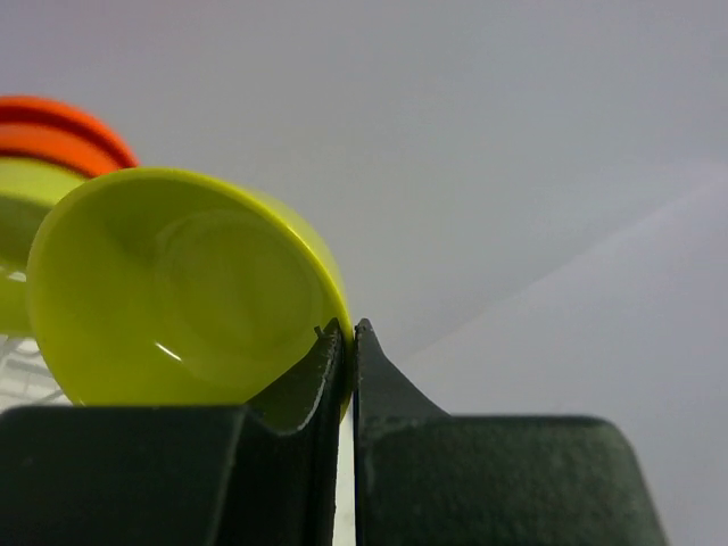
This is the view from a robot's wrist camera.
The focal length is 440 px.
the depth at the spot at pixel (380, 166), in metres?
about 0.571 metres
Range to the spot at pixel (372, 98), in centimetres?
about 49.0 centimetres
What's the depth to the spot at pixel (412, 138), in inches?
about 21.7 inches
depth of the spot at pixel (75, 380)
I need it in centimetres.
about 16.5 centimetres
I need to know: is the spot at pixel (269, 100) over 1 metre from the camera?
no
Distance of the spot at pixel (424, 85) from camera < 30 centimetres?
no
